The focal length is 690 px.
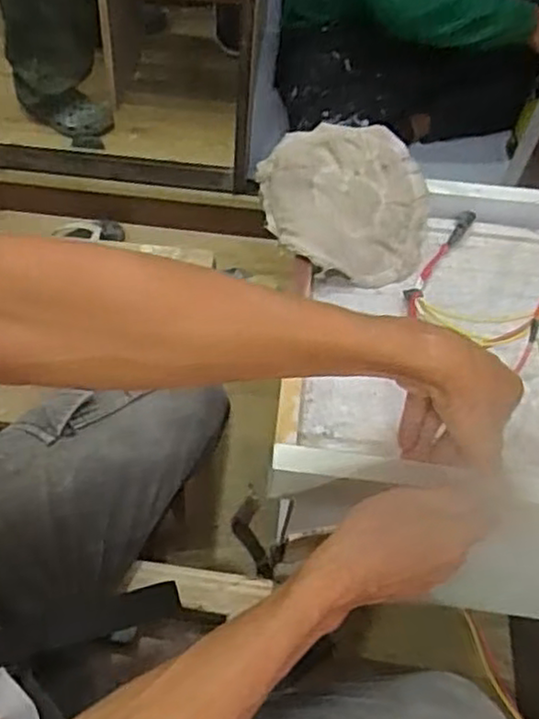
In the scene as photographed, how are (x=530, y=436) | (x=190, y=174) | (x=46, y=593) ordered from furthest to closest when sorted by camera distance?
1. (x=190, y=174)
2. (x=530, y=436)
3. (x=46, y=593)

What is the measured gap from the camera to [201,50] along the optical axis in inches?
71.47

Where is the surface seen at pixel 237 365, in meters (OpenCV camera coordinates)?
(-0.018, 0.003, 0.365)

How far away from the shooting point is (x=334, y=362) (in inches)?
15.55

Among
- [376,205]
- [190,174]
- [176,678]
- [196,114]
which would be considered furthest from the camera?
[196,114]

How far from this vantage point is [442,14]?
1202mm

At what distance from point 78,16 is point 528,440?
132.9cm

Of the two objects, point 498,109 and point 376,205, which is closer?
point 376,205

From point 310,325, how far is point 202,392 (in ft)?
0.907

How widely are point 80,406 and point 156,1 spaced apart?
160.5 centimetres

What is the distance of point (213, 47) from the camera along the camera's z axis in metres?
1.817

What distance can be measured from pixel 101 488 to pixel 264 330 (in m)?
0.270

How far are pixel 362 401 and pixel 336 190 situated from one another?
0.222m

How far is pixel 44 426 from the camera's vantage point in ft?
1.858

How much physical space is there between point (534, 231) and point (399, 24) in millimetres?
669

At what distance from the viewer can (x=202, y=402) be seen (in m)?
0.627

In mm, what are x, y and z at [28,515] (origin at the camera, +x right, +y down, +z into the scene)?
(-188, 122, 521)

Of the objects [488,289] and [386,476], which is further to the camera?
[488,289]

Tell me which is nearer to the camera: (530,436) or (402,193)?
(530,436)

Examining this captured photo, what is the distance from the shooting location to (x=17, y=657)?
17.11 inches

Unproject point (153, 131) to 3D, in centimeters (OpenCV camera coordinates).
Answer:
(-27.8, -53.8, 161.8)

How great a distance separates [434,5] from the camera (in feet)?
3.901

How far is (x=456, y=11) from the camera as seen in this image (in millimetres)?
1201
